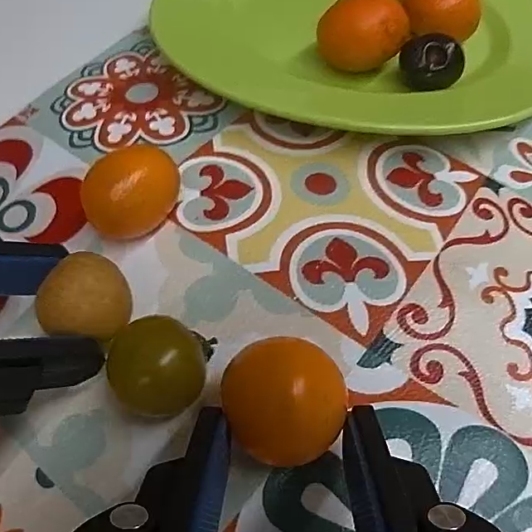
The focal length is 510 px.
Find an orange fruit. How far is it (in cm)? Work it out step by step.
Position in the image: (282, 401)
Endpoints: (260, 341), (312, 461)
Size in pixels = sqrt((312 - 260)^2 + (461 - 341)^2) = 131 px
True size ≈ 3.0 cm
Distance = focal length * true size / size in pixels = 510 * 3.0 / 131 = 11.7 cm
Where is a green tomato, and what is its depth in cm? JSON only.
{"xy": [157, 365], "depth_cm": 12.8}
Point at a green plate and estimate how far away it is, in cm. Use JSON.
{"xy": [244, 42], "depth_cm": 22.8}
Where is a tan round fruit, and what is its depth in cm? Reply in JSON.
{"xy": [83, 296], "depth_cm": 13.0}
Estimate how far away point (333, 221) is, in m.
0.18
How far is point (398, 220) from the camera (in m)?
0.18
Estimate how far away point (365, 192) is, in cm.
18.5
